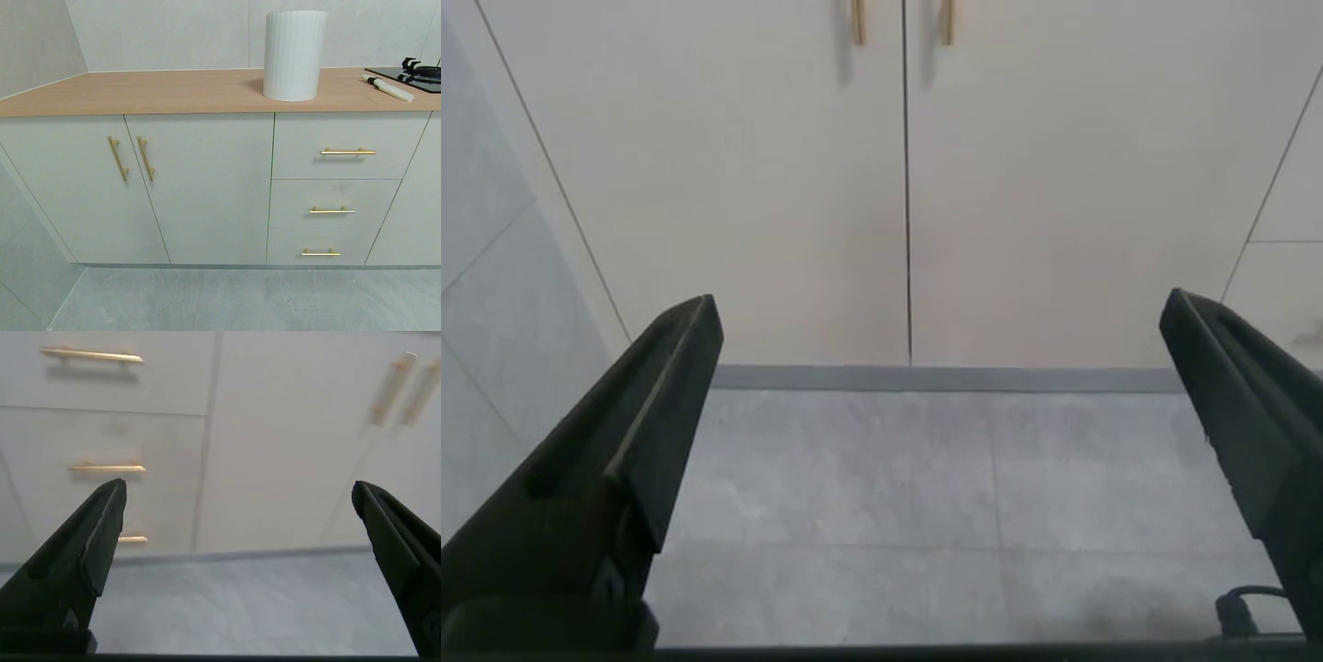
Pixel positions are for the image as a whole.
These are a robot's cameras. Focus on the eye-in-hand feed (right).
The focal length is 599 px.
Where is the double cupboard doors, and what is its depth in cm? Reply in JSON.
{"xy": [776, 186], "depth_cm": 70.5}
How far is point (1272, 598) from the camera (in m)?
0.76
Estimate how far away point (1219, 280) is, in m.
0.79
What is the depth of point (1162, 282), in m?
0.80
